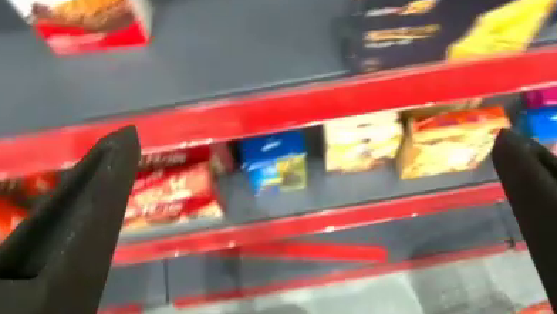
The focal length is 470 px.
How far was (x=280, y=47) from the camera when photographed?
0.429 m

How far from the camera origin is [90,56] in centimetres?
44.0

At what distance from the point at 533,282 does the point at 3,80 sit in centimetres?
120.3

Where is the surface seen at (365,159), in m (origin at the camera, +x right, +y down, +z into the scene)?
(0.139, 0.004, 0.747)

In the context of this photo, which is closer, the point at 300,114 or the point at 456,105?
the point at 300,114

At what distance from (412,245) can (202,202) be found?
621mm

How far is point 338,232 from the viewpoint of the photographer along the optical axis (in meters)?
1.127

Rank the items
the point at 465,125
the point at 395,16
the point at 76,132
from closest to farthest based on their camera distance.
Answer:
the point at 395,16 < the point at 76,132 < the point at 465,125

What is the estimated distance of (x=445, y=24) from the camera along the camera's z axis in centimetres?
35.7

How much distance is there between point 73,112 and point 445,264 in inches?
40.40

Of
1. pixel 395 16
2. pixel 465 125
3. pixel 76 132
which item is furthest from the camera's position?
pixel 465 125

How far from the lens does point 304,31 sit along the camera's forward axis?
435 millimetres

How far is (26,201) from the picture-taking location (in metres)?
0.777

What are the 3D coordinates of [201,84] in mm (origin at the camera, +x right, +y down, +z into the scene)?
(-70, -65, 419)

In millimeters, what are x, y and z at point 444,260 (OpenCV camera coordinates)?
(398, 250, 1120)

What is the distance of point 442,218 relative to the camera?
3.695ft

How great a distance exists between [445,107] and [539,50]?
0.849 feet

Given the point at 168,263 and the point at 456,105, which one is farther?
the point at 168,263

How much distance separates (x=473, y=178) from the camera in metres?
0.786

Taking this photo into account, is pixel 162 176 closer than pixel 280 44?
No

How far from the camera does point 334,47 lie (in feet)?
1.396

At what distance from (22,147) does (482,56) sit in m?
0.415

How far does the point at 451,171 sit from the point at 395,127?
0.179 m
